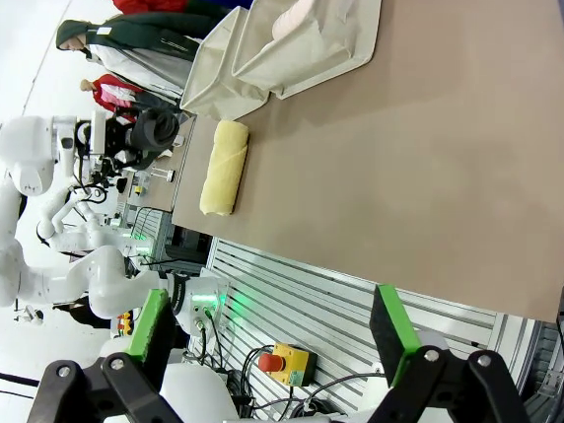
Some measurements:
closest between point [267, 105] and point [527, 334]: Point [527, 334]
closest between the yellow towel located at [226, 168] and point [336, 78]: Point [336, 78]
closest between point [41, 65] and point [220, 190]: Point [220, 190]
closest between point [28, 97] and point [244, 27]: Point [244, 27]
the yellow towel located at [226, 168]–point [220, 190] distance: 52 mm
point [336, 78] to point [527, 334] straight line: 494 mm
